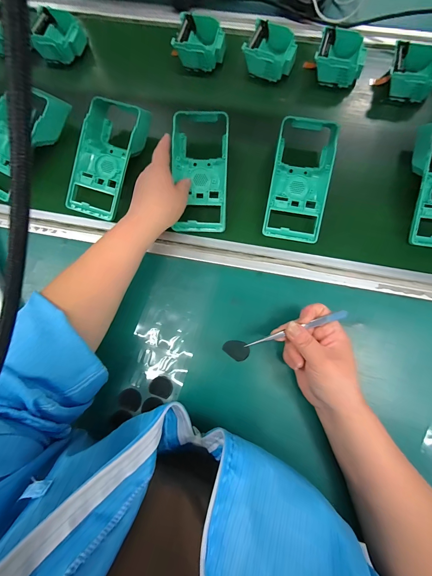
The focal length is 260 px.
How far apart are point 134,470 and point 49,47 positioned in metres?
0.65

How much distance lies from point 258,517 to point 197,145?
475 mm

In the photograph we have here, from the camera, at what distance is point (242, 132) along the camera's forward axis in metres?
0.44

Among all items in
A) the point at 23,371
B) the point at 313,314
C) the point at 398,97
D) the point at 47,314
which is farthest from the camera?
the point at 398,97

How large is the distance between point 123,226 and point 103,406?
0.23 metres

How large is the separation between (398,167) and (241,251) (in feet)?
0.97

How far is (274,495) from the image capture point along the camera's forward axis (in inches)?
8.04

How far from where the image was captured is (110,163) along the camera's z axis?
0.42m

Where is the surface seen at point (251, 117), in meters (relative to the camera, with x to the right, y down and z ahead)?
(0.061, -0.289, 0.449)

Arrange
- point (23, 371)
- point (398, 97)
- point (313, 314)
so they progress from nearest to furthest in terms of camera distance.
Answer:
1. point (23, 371)
2. point (313, 314)
3. point (398, 97)

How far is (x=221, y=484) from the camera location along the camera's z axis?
190 mm

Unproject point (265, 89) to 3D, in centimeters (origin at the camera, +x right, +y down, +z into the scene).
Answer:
(8.7, -34.7, 46.2)

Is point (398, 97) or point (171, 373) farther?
point (398, 97)

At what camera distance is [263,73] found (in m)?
0.45

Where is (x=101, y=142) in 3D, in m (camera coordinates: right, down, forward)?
(-0.184, -0.234, 0.425)

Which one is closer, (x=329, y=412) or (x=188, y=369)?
(x=329, y=412)

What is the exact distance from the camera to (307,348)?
0.29 meters

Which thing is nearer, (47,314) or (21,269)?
(21,269)

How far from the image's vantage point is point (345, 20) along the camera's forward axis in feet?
1.51

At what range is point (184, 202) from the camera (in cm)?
36.4

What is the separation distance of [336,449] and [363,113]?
52.6cm

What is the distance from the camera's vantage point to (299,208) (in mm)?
386

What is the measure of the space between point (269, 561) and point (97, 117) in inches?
21.82
